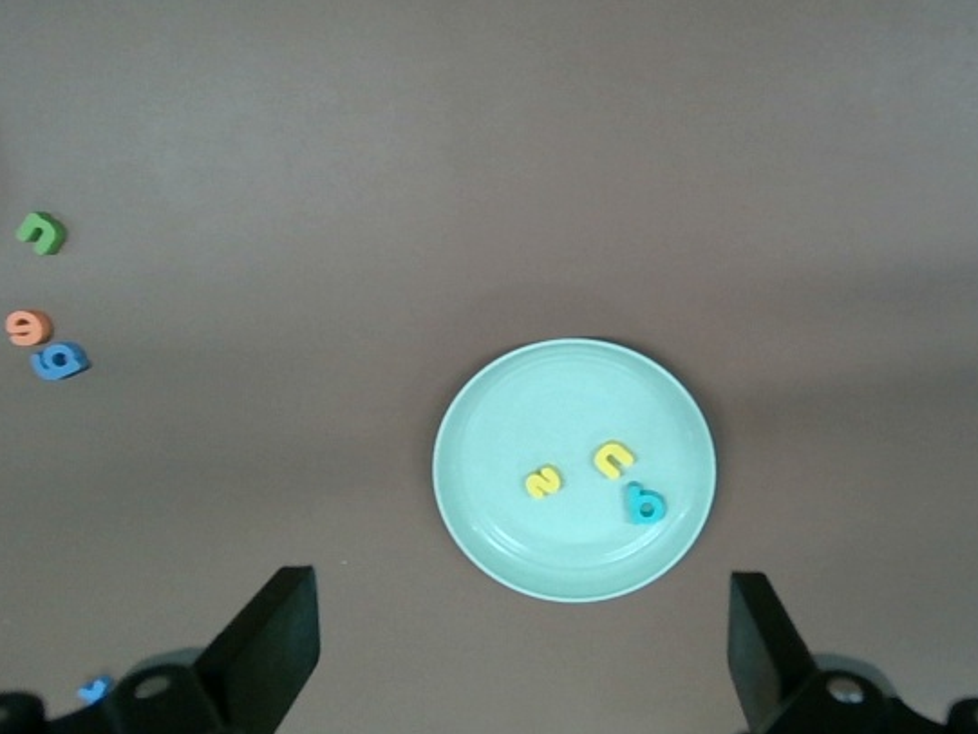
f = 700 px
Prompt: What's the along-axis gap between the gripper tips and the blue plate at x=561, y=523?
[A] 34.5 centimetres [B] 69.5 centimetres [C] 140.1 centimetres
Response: A

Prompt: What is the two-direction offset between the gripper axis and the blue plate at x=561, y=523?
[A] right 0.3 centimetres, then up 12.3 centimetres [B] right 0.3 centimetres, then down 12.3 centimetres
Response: B

